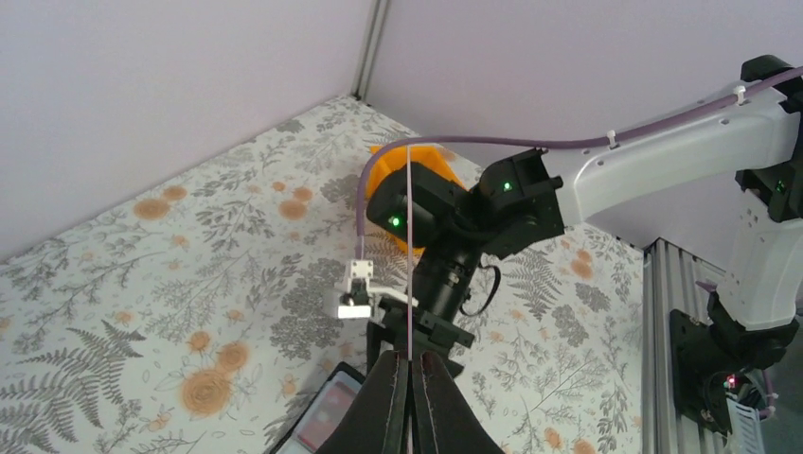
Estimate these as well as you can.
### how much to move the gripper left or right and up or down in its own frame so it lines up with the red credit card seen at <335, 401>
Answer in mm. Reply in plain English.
The in-plane displacement from the gripper axis to the red credit card seen at <335, 401> amounts to 74 millimetres left and 266 millimetres down.

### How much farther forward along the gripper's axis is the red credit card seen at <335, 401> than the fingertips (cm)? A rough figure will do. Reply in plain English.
Ignoring sideways offset, the red credit card seen at <335, 401> is ahead of the fingertips along the approach axis by 23 centimetres.

